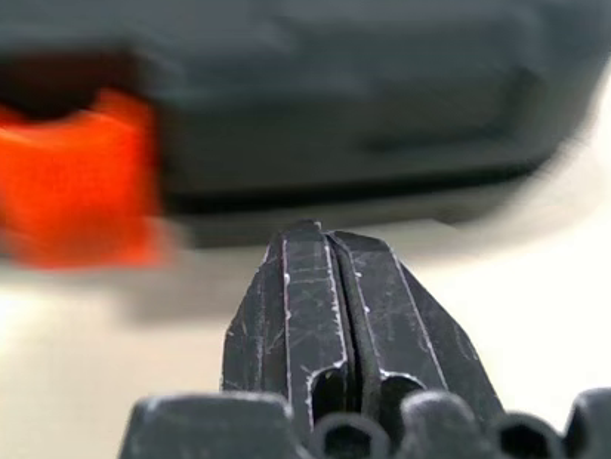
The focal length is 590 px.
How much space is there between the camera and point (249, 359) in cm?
6.7

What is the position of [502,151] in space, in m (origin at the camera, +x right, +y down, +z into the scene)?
(0.043, -0.017, 0.130)

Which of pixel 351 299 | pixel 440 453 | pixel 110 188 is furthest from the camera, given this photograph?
pixel 110 188

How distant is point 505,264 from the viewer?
163 mm

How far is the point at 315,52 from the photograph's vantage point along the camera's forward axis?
0.107 metres

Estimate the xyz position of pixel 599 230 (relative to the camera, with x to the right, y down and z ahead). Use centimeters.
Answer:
(8.3, 0.0, 17.0)

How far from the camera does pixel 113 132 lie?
9.6 cm

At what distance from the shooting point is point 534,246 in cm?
16.6

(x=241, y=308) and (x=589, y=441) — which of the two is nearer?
(x=589, y=441)

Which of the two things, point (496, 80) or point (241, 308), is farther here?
point (496, 80)

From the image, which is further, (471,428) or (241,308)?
(241,308)

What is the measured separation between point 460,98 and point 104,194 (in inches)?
2.74

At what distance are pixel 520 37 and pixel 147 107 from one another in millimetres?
72

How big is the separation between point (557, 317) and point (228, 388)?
11.8cm

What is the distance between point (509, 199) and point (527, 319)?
3.2cm

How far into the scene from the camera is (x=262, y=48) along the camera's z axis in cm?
10.6

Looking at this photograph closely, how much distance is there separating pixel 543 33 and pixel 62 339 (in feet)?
0.411

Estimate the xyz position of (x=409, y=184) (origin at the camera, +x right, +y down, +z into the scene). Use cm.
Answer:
(2.3, -1.0, 13.4)

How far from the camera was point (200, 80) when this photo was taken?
4.02 inches

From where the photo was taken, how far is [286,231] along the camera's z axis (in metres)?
0.090

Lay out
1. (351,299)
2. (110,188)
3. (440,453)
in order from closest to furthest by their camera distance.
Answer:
(440,453)
(351,299)
(110,188)

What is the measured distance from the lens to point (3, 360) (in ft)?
0.453
